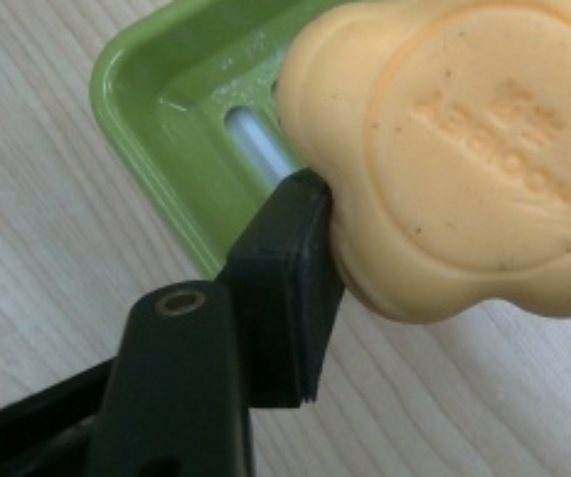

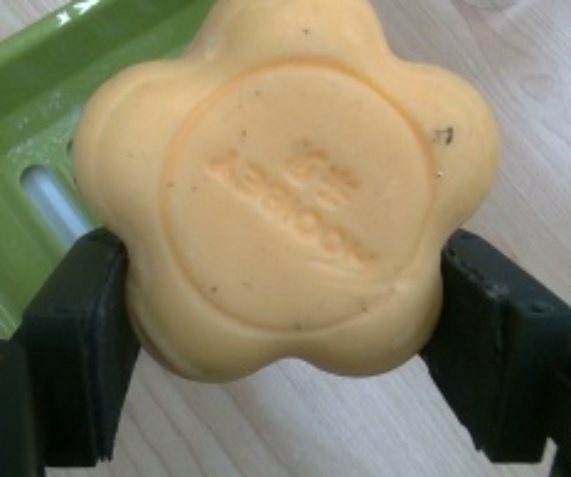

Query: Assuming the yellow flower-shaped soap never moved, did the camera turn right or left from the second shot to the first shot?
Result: Left
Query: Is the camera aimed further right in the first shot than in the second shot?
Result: No
